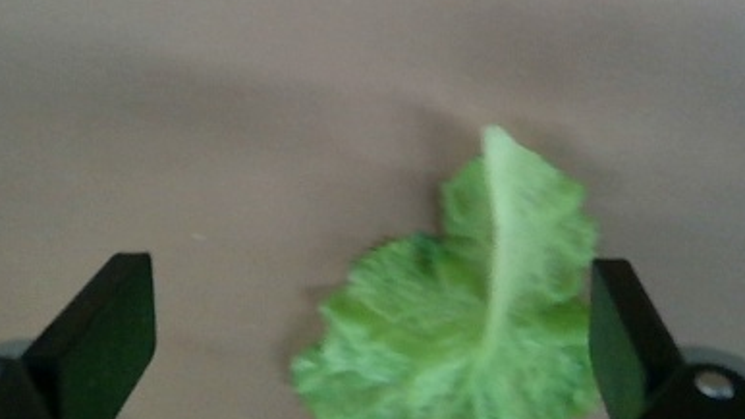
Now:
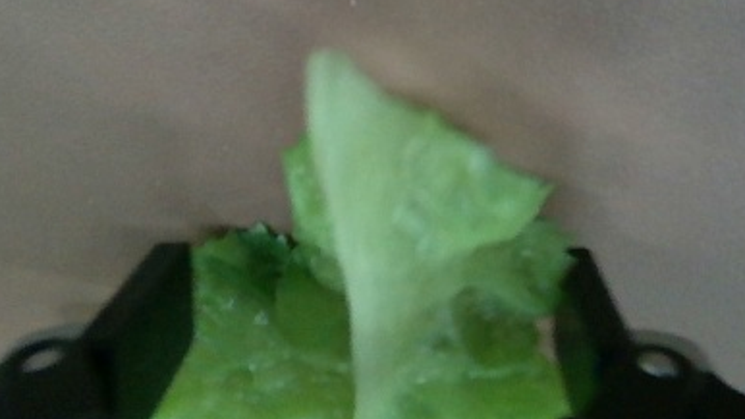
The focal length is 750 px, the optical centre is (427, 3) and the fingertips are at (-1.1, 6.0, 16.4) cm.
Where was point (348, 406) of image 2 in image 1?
[479, 327]
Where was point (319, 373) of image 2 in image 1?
[457, 314]
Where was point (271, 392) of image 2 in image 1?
[429, 328]
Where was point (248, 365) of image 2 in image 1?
[415, 314]
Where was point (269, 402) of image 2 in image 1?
[429, 332]
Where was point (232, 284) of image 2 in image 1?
[403, 268]
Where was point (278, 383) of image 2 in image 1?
[433, 322]
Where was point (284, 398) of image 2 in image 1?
[438, 329]
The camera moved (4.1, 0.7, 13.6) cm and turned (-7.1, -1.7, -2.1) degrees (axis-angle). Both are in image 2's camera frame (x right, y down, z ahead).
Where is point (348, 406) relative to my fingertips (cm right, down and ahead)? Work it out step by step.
In image 1: (479, 327)
Lens distortion: small
With the camera's turn undone = (479, 327) rotated by (7.1, 1.7, 2.1) degrees = (489, 224)
Parallax in y = 224 − 406 = -182 px
Pixels from centre = 224 − 3 = 221 px
Depth = (focal length × move down − pixels from centre × move ahead) / parallax = (750 × 0.7 − 221 × 13.6) / (-182) = (525 − 3005.6) / (-182) = -2480.6 / (-182) = 13.6 cm
Right of the camera = (x − centre x) × depth / focal length = (348 − 427) × 13.6 / 750 = -1.4 cm
Down from the camera = (y − centre y) × depth / focal length = (406 − 3) × 13.6 / 750 = 7.3 cm
From the fingertips = (right, down, depth) − fingertips = (-1.4, 7.3, 13.6) − (-1.1, 6.0, 16.4) = (-0.3, 1.3, -2.8) cm
Between the fingers? maybe
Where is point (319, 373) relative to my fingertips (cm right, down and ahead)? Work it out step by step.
In image 1: (457, 314)
Lens distortion: small
With the camera's turn undone = (457, 314) rotated by (7.1, 1.7, 2.1) degrees = (468, 211)
Parallax in y = 211 − 373 = -162 px
Pixels from centre = 211 − 3 = 208 px
Depth = (focal length × move down − pixels from centre × move ahead) / parallax = (750 × 0.7 − 208 × 13.6) / (-162) = (525 − 2828.8) / (-162) = -2303.8 / (-162) = 14.2 cm
Right of the camera = (x − centre x) × depth / focal length = (319 − 427) × 14.2 / 750 = -2.0 cm
Down from the camera = (y − centre y) × depth / focal length = (373 − 3) × 14.2 / 750 = 7.0 cm
From the fingertips = (right, down, depth) − fingertips = (-2.0, 7.0, 14.2) − (-1.1, 6.0, 16.4) = (-0.9, 1.0, -2.2) cm
Between the fingers? yes
